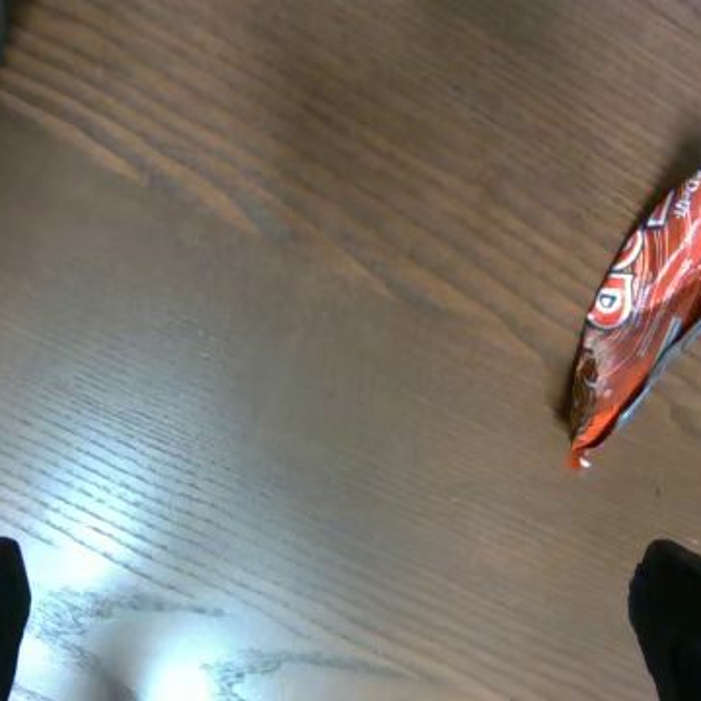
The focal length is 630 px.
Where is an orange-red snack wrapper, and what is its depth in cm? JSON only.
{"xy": [676, 273], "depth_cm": 31.3}
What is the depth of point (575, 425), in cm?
32.7
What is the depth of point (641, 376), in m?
0.303
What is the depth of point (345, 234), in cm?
31.6
